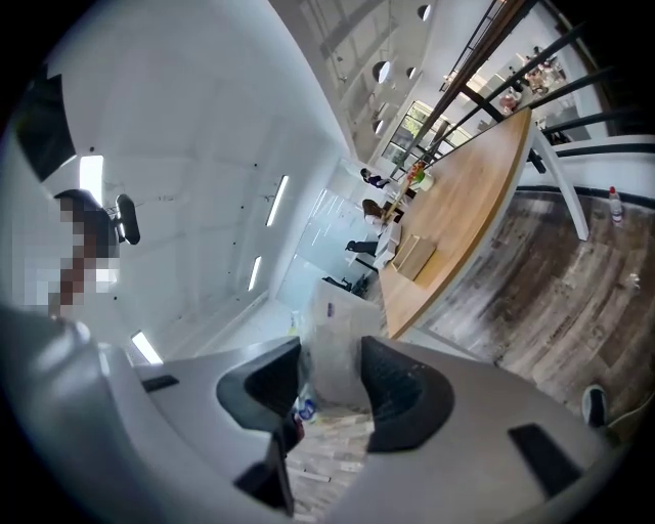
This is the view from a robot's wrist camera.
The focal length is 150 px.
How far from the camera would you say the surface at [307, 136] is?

About 351.8 centimetres.

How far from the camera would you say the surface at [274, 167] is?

About 351.9 centimetres.

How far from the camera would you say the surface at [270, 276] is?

About 527.8 centimetres.

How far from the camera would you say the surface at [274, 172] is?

About 364.6 centimetres.

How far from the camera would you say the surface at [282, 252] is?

About 486.3 centimetres.

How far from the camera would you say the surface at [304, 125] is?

About 293.7 centimetres.

